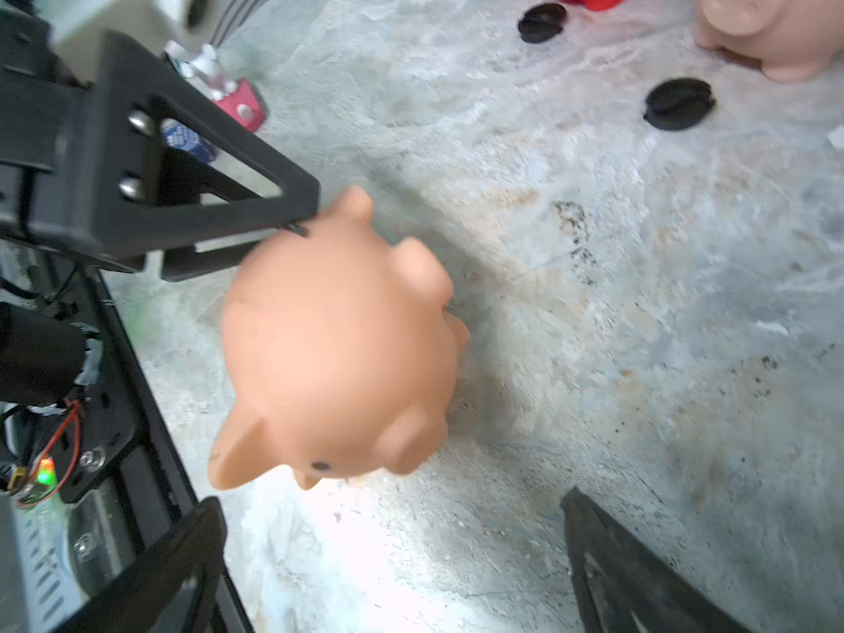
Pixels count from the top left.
How far is the pink piggy bank at column 790, row 34 beyond where the jaws currently end, along the gripper axis? No need to be exact.
Answer: 16 cm.
In the wrist camera, up or down from the end effector centerline, how far is the pink piggy bank at column 790, row 34? No need to be exact.
Answer: Up: 13 cm.
Horizontal alignment with the pink piggy bank at column 790, row 34 requires moving which way, left or right?
Answer: Right.
